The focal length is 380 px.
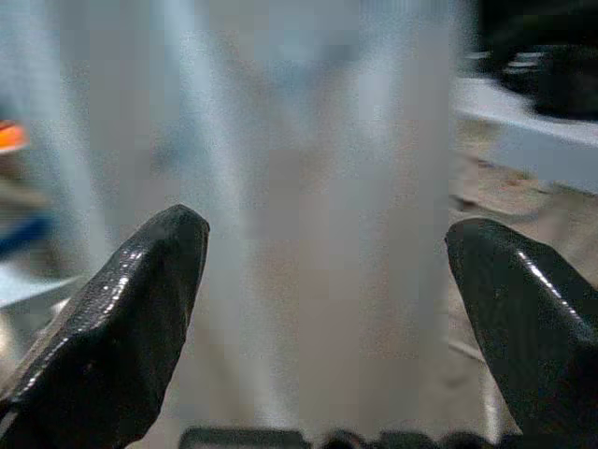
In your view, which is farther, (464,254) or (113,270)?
(464,254)

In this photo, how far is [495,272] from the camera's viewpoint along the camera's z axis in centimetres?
8.0

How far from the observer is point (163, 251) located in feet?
0.241

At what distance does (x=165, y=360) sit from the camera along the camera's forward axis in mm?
74

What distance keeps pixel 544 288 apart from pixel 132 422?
0.076m

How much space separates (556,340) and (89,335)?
0.074m

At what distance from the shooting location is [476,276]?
0.288 ft

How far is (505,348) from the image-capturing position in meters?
0.076

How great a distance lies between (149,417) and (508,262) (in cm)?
7.6

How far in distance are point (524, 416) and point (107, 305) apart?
75 millimetres

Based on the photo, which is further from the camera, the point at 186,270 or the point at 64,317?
the point at 186,270

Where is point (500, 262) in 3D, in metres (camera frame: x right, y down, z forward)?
(0.042, 0.009, 0.079)

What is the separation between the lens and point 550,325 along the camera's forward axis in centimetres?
6.3

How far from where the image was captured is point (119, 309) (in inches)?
2.39

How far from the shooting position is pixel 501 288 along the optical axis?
7.8 centimetres

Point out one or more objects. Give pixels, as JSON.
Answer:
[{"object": "white garment", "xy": [308, 206]}]

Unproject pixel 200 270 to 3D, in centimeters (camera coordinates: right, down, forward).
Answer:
(-2.5, 1.3, 9.6)
